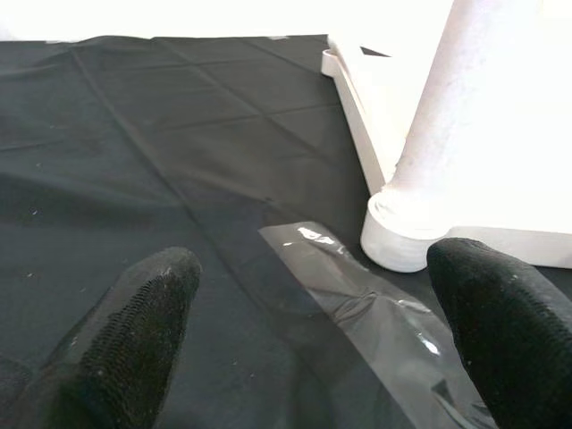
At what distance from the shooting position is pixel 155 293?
75 mm

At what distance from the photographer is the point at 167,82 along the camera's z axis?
47.1 centimetres

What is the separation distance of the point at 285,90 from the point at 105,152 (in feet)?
0.884

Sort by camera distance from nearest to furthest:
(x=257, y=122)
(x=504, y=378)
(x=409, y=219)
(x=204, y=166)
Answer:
(x=504, y=378)
(x=409, y=219)
(x=204, y=166)
(x=257, y=122)

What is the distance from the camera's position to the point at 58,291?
0.630 feet

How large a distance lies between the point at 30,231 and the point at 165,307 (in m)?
0.198

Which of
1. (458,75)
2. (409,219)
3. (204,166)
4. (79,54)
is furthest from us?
(79,54)

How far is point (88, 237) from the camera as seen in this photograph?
0.739 feet

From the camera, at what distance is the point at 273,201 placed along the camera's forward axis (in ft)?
0.929

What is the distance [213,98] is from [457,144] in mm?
338

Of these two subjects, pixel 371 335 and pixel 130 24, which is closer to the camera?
pixel 371 335

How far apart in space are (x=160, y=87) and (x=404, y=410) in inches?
17.33

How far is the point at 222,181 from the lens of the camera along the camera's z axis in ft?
0.975

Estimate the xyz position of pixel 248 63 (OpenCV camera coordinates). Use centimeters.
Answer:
(-6.4, -24.3, 58.4)

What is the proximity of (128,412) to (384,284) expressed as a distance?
0.603ft

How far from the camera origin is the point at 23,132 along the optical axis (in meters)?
0.320

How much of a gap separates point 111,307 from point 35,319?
0.487 feet

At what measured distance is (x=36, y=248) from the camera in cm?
21.2

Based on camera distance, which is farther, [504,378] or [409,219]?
[409,219]

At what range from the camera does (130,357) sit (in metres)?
0.062

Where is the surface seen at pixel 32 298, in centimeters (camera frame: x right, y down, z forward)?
(-13.3, 4.4, 18.7)

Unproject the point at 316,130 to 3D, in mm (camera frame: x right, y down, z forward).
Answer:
(32, -94, 403)

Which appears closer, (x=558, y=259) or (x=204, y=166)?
(x=558, y=259)
